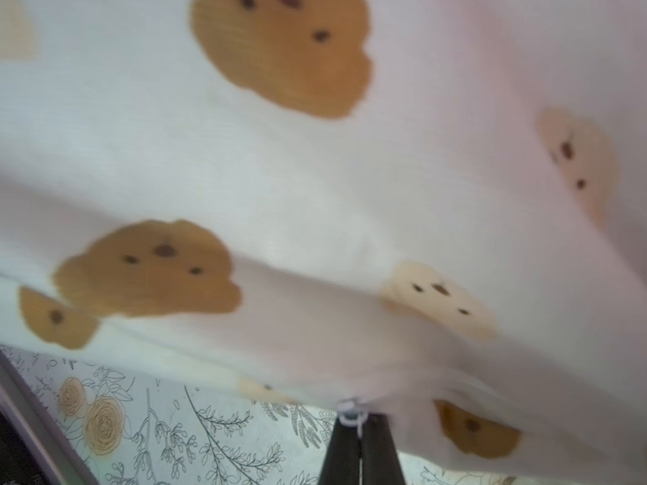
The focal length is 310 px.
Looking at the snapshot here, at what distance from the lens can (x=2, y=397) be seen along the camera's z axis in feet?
0.946

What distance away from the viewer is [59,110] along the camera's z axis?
68 millimetres

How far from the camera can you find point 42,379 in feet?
0.933

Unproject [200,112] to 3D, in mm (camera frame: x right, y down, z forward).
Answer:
(-25, -25, 67)

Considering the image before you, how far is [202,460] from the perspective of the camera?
0.717 ft

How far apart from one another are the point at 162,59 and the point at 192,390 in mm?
221

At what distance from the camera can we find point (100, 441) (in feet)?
0.829

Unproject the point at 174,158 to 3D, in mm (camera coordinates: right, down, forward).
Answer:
(-31, -16, 69)

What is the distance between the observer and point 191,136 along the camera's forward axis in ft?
0.223

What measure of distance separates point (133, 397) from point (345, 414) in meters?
0.231

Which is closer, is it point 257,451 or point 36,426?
point 257,451

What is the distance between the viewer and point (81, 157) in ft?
0.228

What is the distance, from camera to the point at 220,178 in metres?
0.071

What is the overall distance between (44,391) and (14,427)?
0.103 ft

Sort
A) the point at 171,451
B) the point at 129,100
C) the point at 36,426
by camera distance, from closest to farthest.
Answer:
1. the point at 129,100
2. the point at 171,451
3. the point at 36,426

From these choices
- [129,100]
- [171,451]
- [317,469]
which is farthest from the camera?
[171,451]

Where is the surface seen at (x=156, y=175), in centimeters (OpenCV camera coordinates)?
(-3.5, -1.3, 7.0)

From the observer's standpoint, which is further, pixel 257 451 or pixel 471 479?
pixel 257 451

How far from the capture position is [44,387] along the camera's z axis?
282mm

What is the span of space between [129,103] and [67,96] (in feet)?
0.039

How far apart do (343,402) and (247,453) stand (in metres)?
0.162

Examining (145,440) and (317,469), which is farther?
(145,440)
